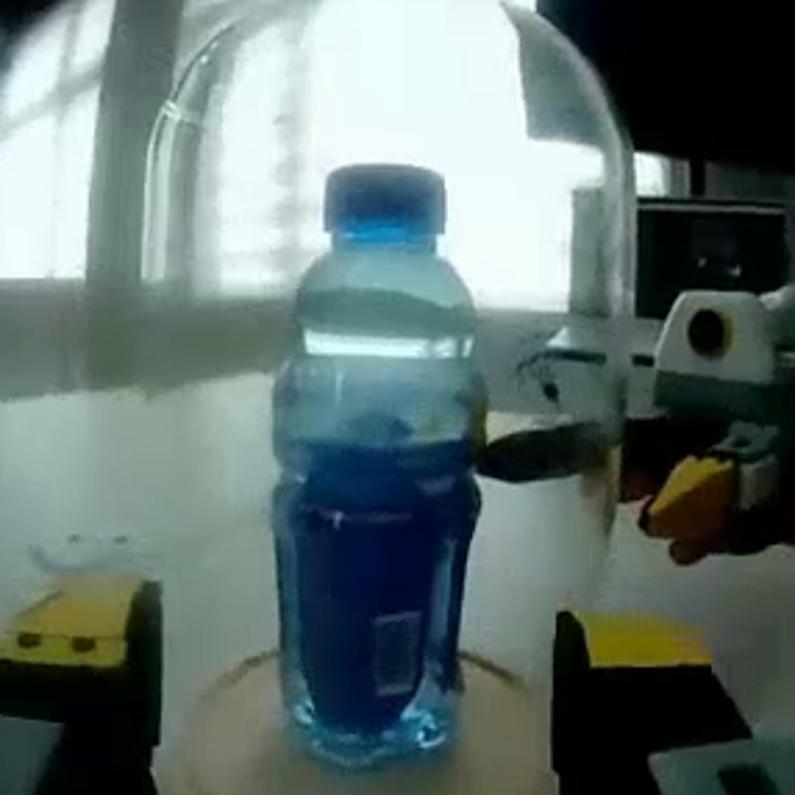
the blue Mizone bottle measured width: 2.2 inches
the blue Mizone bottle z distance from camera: 6.4 inches
